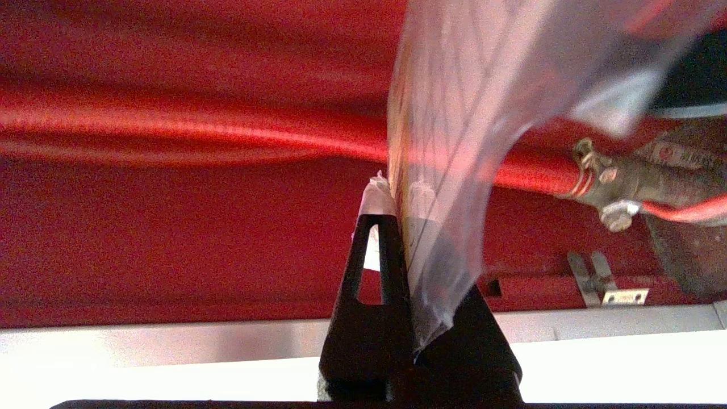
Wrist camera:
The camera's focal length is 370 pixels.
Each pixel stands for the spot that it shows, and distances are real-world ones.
**Question:** Length of the straight line joining point [319, 215] and point [326, 177]?
**Answer:** 3.2 centimeters.

**Question:** Length of the straight line joining the red-lined fire hydrant cabinet at [171, 226] and point [270, 173]?
**Answer:** 7.6 centimeters.

**Question:** What is the distance between the camera and the red-lined fire hydrant cabinet at [171, 226]?
**Answer:** 24.1 centimeters.

